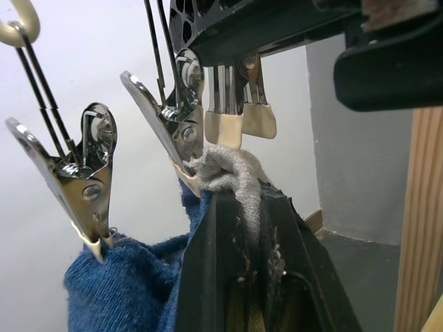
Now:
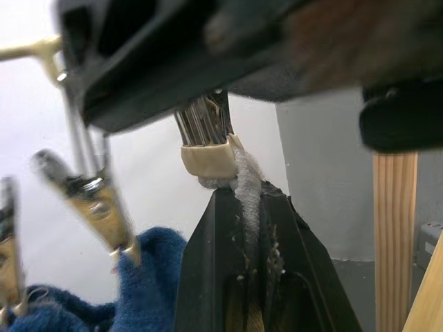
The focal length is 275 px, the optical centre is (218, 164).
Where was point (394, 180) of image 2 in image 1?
[432, 166]
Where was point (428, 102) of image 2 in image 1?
on the gripper
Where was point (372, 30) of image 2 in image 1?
moved
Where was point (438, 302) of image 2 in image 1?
out of view
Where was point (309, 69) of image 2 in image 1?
moved
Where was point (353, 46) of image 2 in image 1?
moved
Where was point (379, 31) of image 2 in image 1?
moved
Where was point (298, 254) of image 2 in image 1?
on the gripper
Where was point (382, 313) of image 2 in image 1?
[403, 300]
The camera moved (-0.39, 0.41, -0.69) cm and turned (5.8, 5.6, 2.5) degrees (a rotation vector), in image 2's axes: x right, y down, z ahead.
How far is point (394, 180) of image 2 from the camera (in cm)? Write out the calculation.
In image 1: (432, 166)
Lens distortion: too large to triangulate
Depth by eye ~ 31.5 cm
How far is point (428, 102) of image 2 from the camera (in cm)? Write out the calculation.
In image 1: it moves with the camera, so can't triangulate
Depth by eye ~ 5.8 cm
